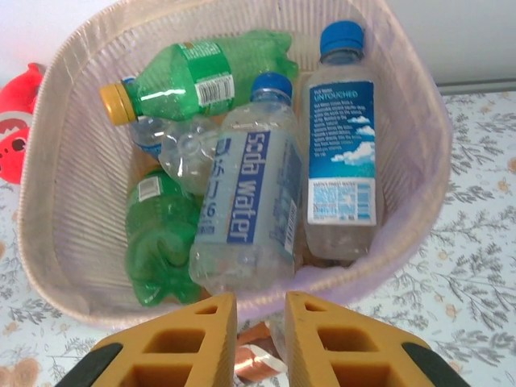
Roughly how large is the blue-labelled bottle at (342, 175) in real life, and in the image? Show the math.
Physical size ≈ 16.1 cm
Edges: (341, 21), (343, 260)
Size in pixels = √((343 − 341)² + (260 − 21)²) = 239 px
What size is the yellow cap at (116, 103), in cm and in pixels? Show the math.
Physical size ≈ 2.9 cm
Edges: (109, 84), (125, 123)
Size in pixels = √((125 − 109)² + (123 − 84)²) = 42 px
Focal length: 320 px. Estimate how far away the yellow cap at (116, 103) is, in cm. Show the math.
Depth = focal length × physical size ÷ size in pixels = 320 × 2.9 ÷ 42 = 22.1 cm
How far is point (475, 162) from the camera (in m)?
0.45
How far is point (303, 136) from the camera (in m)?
0.21
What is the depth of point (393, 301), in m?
0.40
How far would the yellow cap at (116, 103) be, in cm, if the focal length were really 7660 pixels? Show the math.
Depth = focal length × physical size ÷ size in pixels = 7660 × 2.9 ÷ 42 = 528.9 cm
